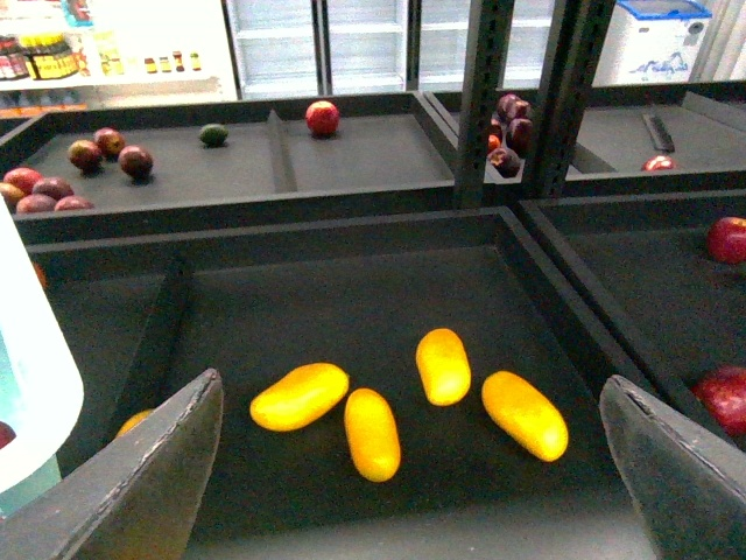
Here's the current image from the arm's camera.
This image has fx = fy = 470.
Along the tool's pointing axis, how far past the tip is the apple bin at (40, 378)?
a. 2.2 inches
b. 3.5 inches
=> b
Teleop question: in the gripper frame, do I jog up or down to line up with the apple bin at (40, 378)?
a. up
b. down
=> b
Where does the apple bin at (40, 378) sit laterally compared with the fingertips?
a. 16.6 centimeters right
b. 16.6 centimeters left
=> b
